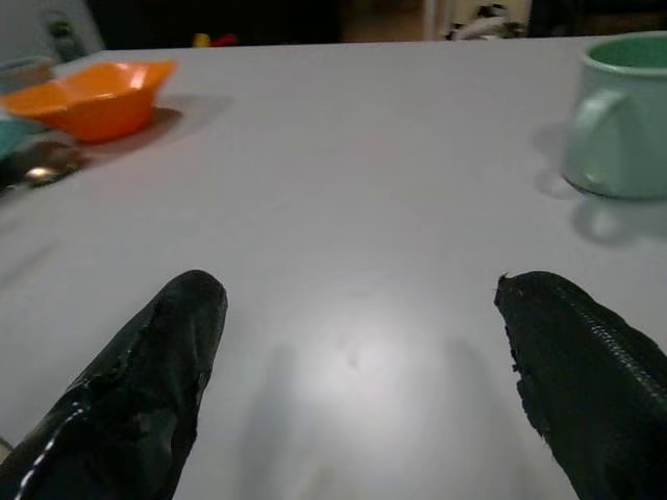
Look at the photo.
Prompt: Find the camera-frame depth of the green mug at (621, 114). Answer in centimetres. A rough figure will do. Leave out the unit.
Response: 22

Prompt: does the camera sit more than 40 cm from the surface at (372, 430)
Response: no

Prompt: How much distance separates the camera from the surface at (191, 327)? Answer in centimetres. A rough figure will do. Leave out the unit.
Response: 8

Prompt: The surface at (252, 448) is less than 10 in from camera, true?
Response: yes

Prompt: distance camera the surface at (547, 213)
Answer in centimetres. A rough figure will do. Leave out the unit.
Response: 25

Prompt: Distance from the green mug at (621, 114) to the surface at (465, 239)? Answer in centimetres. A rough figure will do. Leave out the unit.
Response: 10

